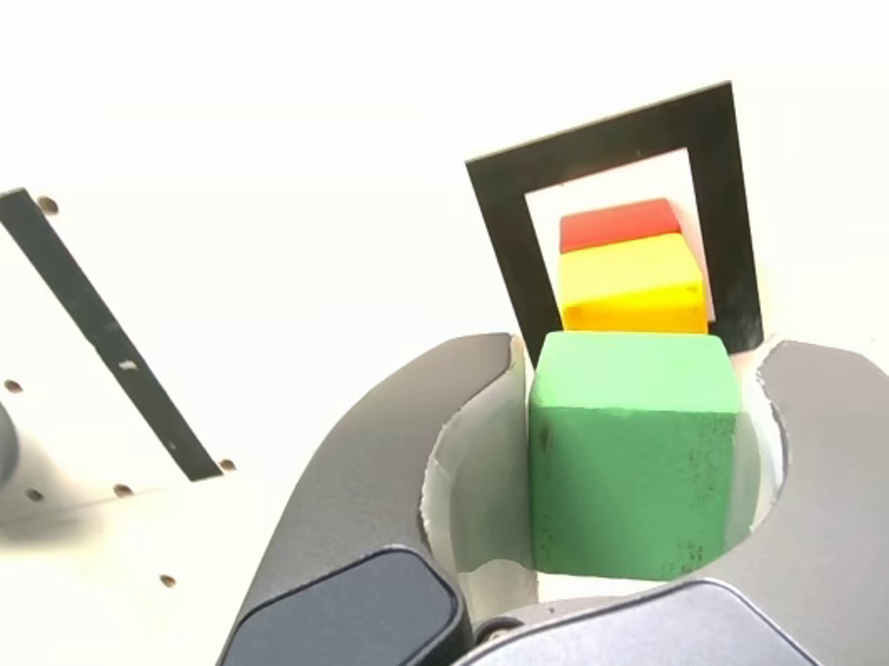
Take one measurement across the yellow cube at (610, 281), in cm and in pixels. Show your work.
Physical span ~ 4.2 cm
Edge pixels: (559, 280), (704, 284)
Span in the image = sqrt((704 - 559)**2 + (284 - 280)**2) = 145 px
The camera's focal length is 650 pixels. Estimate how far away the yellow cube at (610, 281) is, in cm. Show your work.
Depth = focal length * physical span / span in the image = 650 * 4.2 / 145 = 18.8 cm
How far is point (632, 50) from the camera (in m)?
0.22
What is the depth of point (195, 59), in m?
0.23
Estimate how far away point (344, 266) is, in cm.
26.6
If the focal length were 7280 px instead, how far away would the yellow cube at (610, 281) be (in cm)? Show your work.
Depth = focal length * physical span / span in the image = 7280 * 4.2 / 145 = 210.9 cm
